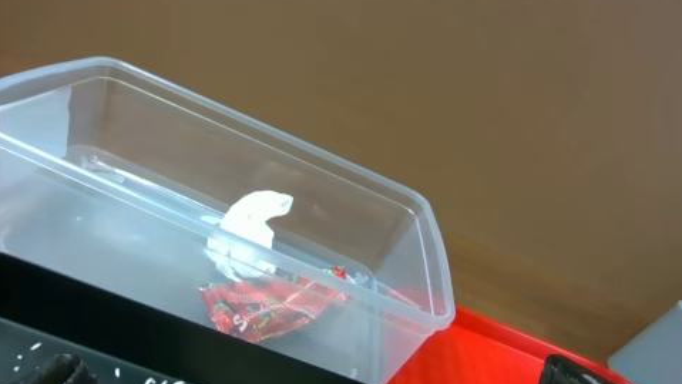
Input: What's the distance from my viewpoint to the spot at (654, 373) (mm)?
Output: I'd estimate 471mm.
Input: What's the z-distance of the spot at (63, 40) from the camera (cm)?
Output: It's roughly 56cm from the lens.
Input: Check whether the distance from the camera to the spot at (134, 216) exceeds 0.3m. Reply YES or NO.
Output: NO
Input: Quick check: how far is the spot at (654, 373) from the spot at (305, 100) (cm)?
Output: Somewhere around 48cm.
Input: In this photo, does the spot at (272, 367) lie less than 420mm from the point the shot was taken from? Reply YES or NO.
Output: YES
